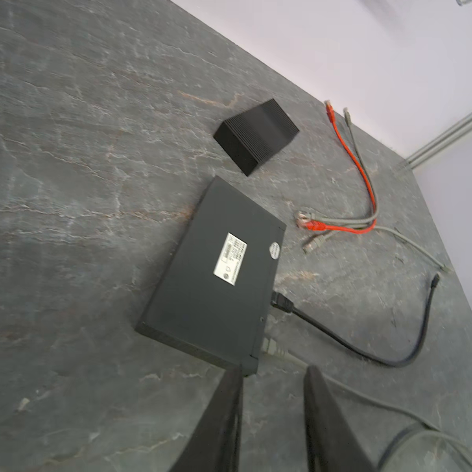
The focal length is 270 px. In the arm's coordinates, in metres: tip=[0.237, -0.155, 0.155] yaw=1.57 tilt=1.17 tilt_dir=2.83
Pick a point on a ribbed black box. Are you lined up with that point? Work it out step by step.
Ribbed black box: pixel (252, 135)
Spot straight below the gripper: (147, 407)
Gap right in the picture ≈ 0.054 m
Gap up in the picture ≈ 0.285 m
Picture right, in the arm's axes = (cos(yaw), sin(yaw)) = (cos(1.57), sin(1.57)) = (0.001, 1.000)
Picture up, in the arm's axes = (-sin(yaw), cos(yaw)) = (-1.000, 0.001)
Move = gap right · picture right + gap up · picture up = 0.054 · (0.001, 1.000) + 0.285 · (-1.000, 0.001) = (-0.285, 0.054) m
Goal = tip + move = (0.237, -0.155) + (-0.285, 0.054) = (-0.048, -0.101) m
Length of the move = √((-0.285)² + 0.054²) = 0.290 m
Lined up (within 0.02 m)? 0.290 ≥ 0.02, so no
